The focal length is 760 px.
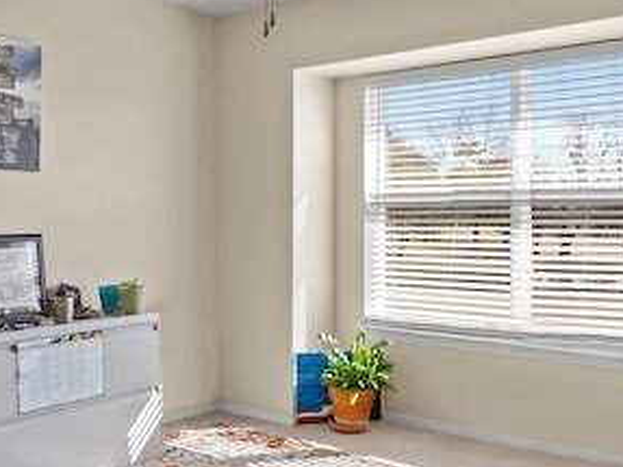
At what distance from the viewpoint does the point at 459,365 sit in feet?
15.2

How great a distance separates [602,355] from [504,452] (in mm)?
763

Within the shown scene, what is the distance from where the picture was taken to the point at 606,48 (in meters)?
4.10

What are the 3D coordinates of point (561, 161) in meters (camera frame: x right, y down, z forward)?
(1.38, -0.38, 4.28)

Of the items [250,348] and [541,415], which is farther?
[250,348]

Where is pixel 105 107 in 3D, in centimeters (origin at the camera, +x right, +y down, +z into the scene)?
(-120, -72, 451)

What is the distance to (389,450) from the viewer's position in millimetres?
4264

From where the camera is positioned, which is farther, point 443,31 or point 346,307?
point 346,307

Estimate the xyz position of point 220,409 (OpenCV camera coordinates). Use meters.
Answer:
(-0.63, 1.23, 5.19)

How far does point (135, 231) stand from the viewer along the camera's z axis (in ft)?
15.3

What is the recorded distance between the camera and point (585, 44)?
4.18 meters

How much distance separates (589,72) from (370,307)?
194 centimetres

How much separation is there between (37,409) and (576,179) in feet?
9.94

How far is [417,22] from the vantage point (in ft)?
14.2

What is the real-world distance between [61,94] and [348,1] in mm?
1733

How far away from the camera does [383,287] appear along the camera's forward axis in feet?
16.5

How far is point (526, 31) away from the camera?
395 centimetres

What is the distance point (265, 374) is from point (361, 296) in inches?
32.5

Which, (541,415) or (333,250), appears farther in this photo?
(333,250)

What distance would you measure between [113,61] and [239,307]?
5.70ft

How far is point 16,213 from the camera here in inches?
158
